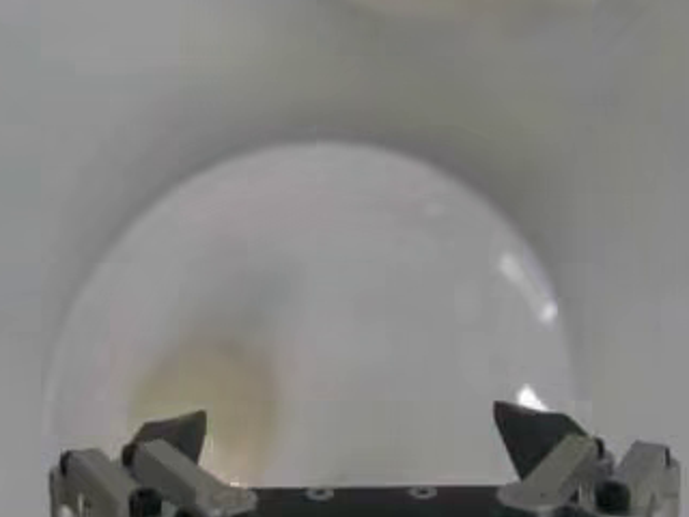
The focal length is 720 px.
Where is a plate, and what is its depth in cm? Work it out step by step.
Position in the image: (339, 257)
Edge pixels: (67, 314), (558, 314)
Apparent size = 558 - 67 = 491 px
Actual size ~ 27.8 cm
Depth = focal length * actual size / apparent size = 720 * 27.8 / 491 = 40.8 cm
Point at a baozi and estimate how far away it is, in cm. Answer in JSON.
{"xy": [199, 388], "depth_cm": 40.2}
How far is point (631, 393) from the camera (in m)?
0.47
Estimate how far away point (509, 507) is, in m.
0.15
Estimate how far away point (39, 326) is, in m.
0.39
